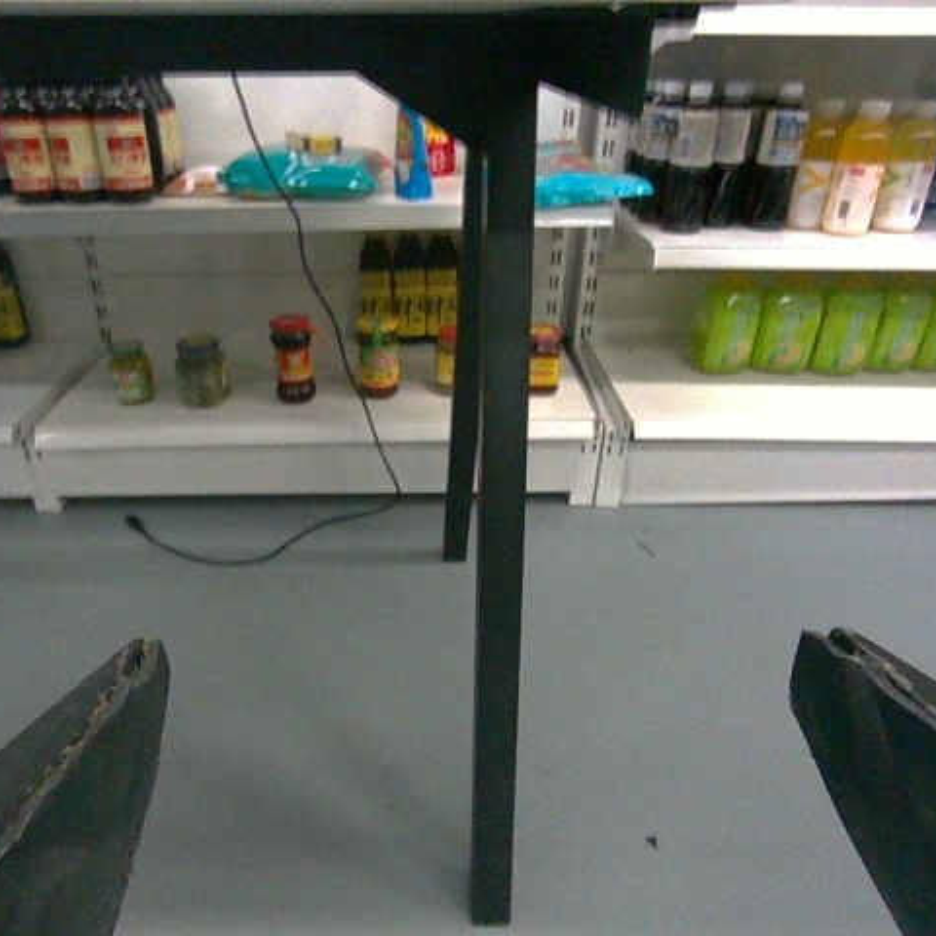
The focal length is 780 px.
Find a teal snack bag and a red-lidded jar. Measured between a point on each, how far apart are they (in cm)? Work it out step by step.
Teal snack bag: at (726, 322), depth ≈ 135.8 cm
Red-lidded jar: at (287, 330), depth ≈ 124.2 cm
Gap in the image plane ≈ 74.7 cm
Depth gap = 135.8 - 124.2 = 11.6 cm
Straight-line distance = √(gap in the image plane² + depth gap²) = √(74.7² + 11.6²) = 75.6 cm
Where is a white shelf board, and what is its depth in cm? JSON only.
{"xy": [695, 252], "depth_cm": 116.8}
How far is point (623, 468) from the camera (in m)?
1.31
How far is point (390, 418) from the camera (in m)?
1.26
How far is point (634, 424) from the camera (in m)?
1.25
